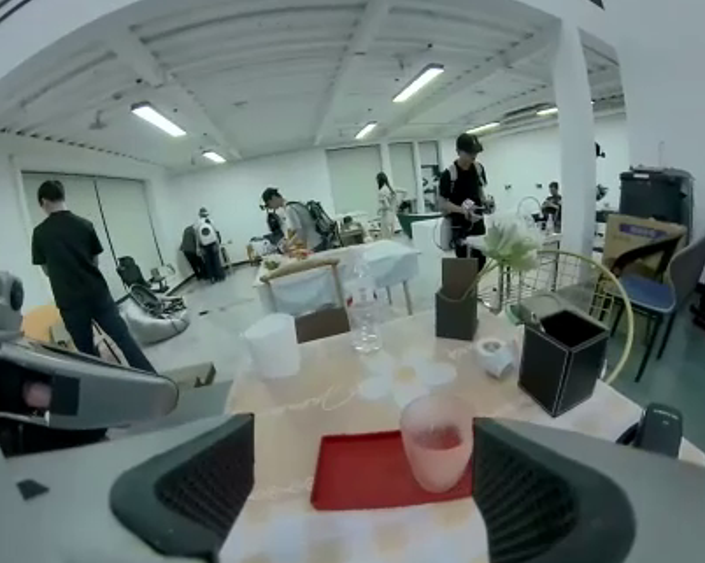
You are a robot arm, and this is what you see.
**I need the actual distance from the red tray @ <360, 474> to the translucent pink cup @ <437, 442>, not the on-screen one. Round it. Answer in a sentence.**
It comes to 10 cm.

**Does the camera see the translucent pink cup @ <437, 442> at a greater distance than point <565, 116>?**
No.

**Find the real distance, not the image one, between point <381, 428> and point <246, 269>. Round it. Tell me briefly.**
530 cm

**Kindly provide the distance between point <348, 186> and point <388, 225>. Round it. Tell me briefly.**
approx 146 cm

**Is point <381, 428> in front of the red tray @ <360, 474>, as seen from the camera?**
No.

